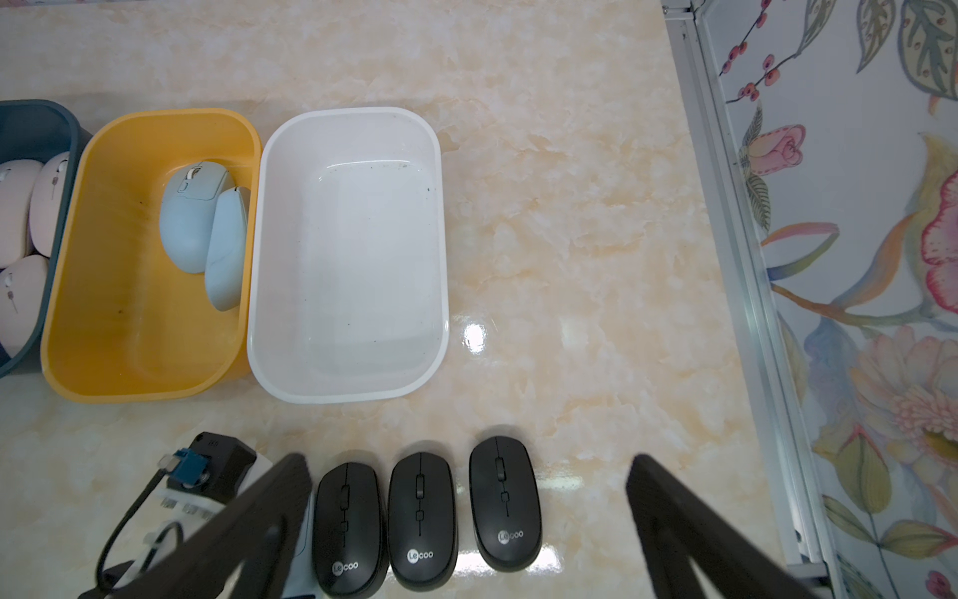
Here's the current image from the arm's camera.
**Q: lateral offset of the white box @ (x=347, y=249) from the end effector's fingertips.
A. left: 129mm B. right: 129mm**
A. left: 129mm

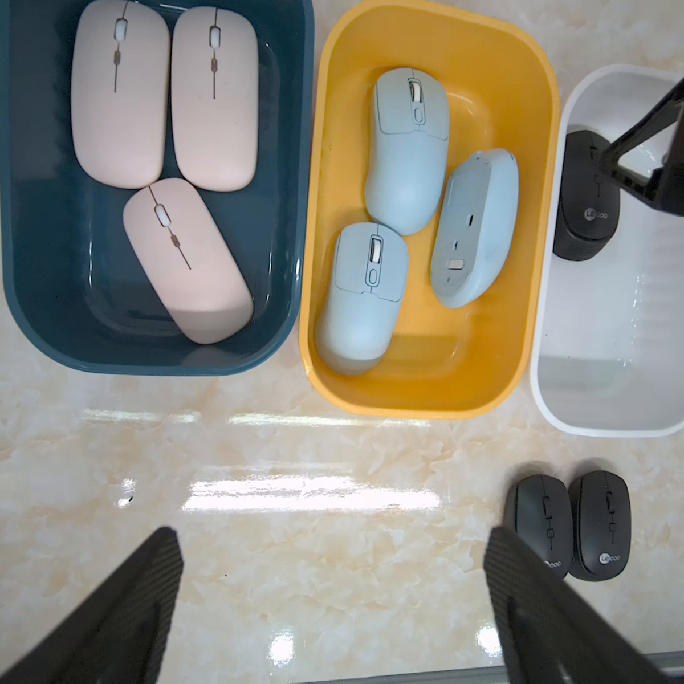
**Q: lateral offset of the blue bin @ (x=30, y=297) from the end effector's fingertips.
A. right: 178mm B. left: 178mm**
B. left: 178mm

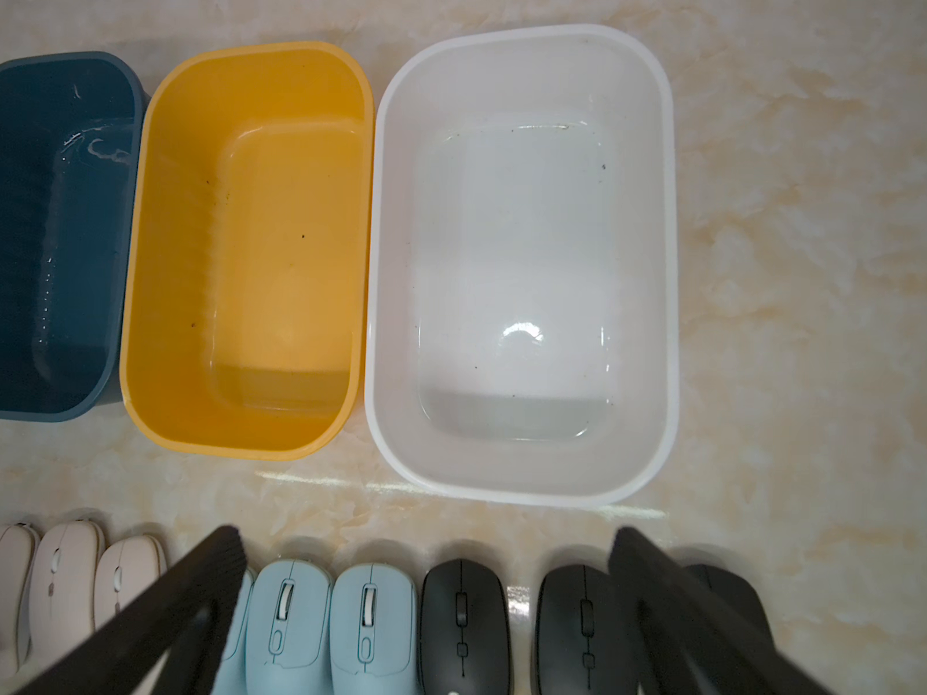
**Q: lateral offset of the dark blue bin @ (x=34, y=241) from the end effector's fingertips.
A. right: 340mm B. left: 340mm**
B. left: 340mm

